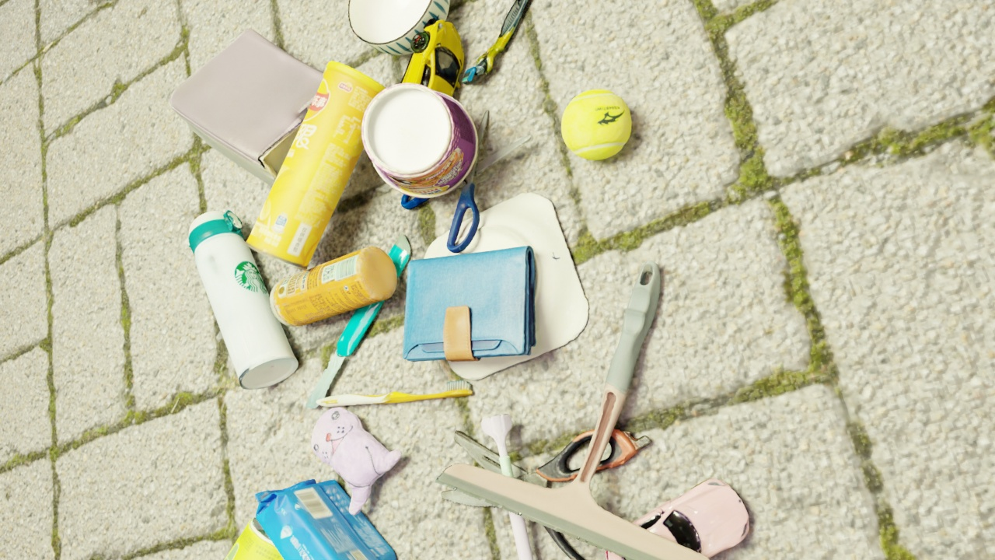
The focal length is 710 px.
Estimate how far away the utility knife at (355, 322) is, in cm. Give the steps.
Edges: (408, 240), (311, 408)
True size parallel to the image plane ≈ 21.4 cm
Size in pixels = √((408 − 311)² + (408 − 240)²) = 194 px
Depth = focal length × true size / size in pixels = 710 × 21.4 / 194 = 78.3 cm
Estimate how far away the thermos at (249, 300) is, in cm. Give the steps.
Edges: (204, 213), (275, 384)
True size parallel to the image plane ≈ 22.0 cm
Size in pixels = √((275 − 204)² + (384 − 213)²) = 185 px
Depth = focal length × true size / size in pixels = 710 × 22.0 / 185 = 84.4 cm
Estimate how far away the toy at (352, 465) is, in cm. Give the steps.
Edges: (321, 415), (389, 471)
True size parallel to the image plane ≈ 9.3 cm
Size in pixels = √((389 − 321)² + (471 − 415)²) = 88 px
Depth = focal length × true size / size in pixels = 710 × 9.3 / 88 = 75.0 cm
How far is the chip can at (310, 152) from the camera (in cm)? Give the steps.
Edges: (361, 72), (276, 257)
True size parallel to the image plane ≈ 21.7 cm
Size in pixels = √((361 − 276)² + (257 − 72)²) = 204 px
Depth = focal length × true size / size in pixels = 710 × 21.7 / 204 = 75.5 cm
